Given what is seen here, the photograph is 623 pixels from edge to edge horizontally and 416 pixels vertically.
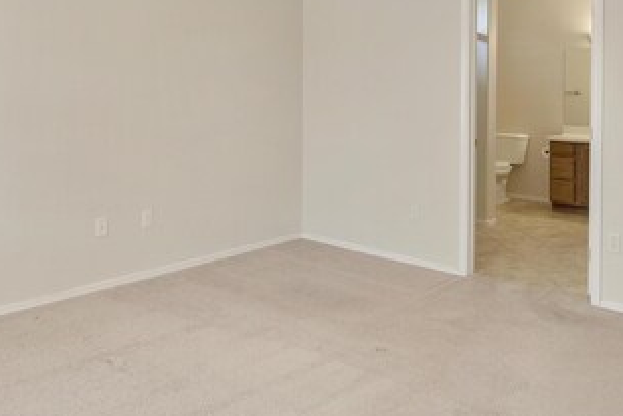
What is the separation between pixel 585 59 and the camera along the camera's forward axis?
255 inches

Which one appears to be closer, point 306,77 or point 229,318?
point 229,318

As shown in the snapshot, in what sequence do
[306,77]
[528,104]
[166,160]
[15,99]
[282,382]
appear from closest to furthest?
[282,382]
[15,99]
[166,160]
[306,77]
[528,104]

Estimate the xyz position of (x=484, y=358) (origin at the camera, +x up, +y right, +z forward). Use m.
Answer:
(-0.68, 0.81, 2.90)

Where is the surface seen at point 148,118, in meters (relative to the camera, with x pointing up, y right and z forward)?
(0.62, -1.08, 4.04)

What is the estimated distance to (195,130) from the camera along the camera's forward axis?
4.32 metres

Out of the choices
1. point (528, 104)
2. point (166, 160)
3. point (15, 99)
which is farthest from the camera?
point (528, 104)

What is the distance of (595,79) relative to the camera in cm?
340

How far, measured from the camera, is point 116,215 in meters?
3.99

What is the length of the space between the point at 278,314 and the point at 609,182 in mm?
2056

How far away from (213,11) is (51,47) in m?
1.21

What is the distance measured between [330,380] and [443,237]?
6.18 feet

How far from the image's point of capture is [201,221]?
448 cm

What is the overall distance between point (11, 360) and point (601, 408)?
257 centimetres

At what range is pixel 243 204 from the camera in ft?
15.6

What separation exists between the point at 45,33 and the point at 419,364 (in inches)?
108

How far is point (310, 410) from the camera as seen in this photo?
2481 millimetres

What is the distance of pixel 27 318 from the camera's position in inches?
138

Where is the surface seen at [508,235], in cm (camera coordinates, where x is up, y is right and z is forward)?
(-22, 176, 536)

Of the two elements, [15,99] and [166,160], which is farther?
[166,160]

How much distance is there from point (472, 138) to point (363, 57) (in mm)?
1129

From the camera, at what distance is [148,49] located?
3953 mm

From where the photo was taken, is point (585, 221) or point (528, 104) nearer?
point (585, 221)
